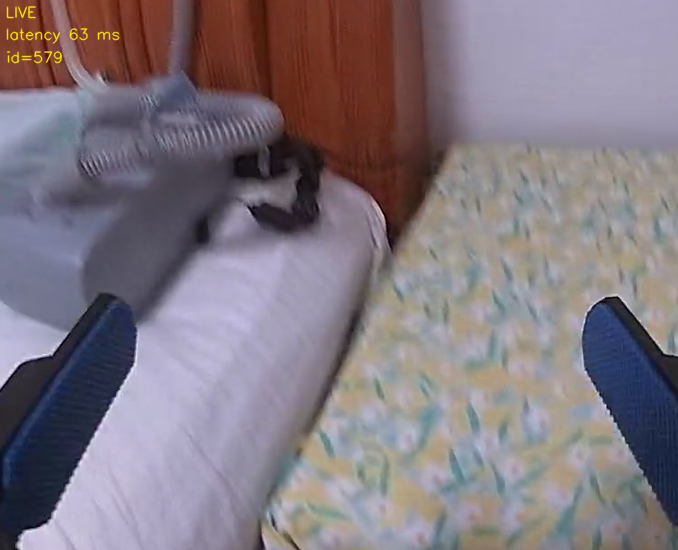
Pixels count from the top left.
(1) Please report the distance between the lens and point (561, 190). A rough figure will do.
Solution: approximately 569 millimetres
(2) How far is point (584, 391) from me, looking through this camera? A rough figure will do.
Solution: approximately 377 millimetres
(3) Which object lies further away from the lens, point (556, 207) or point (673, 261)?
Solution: point (556, 207)
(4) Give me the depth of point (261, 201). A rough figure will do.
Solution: approximately 485 millimetres
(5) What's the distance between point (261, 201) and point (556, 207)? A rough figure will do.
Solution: approximately 305 millimetres
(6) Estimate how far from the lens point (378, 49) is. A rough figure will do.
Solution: approximately 513 millimetres
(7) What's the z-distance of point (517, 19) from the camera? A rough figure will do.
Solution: approximately 584 millimetres
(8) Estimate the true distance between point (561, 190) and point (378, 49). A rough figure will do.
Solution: approximately 253 millimetres
